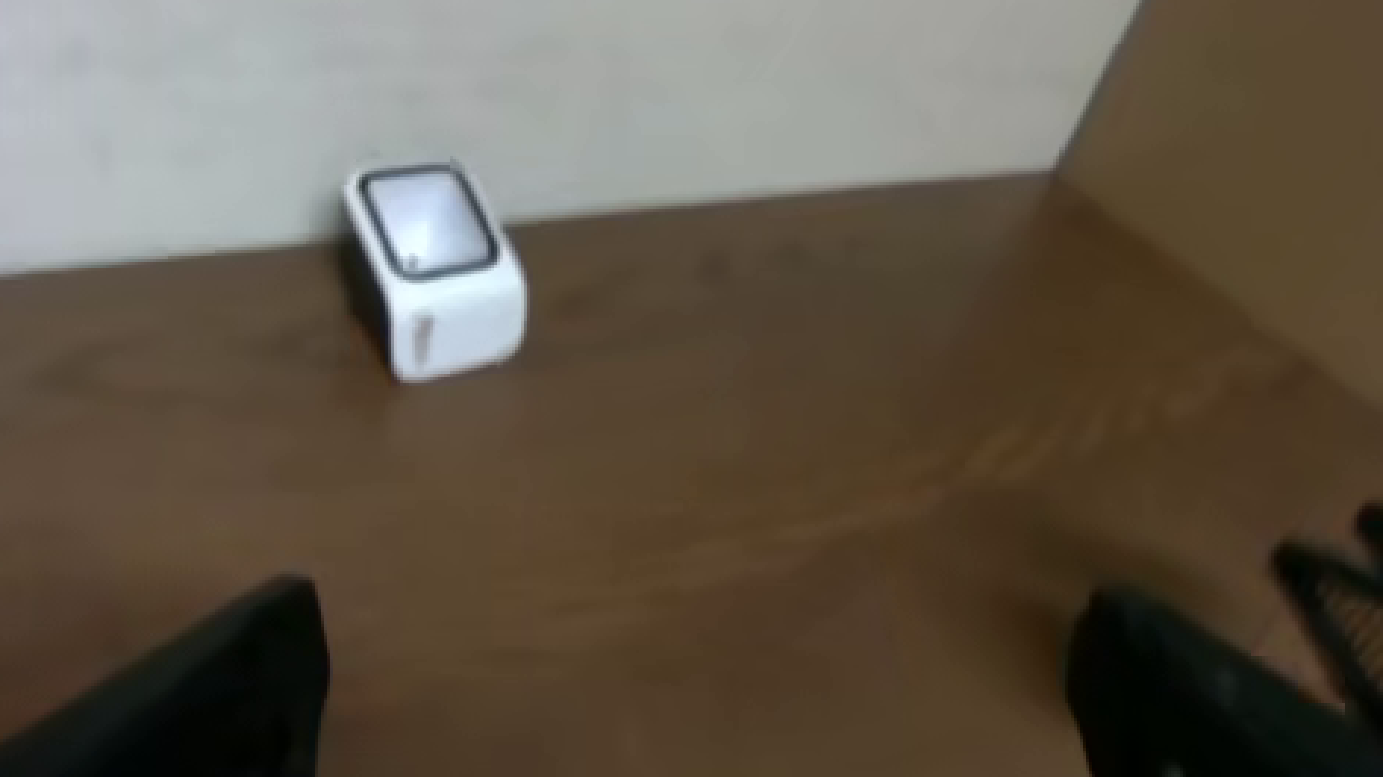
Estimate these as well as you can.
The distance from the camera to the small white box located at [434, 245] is 580 mm.
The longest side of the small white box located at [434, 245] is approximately 133 mm.
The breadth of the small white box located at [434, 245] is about 88 mm.
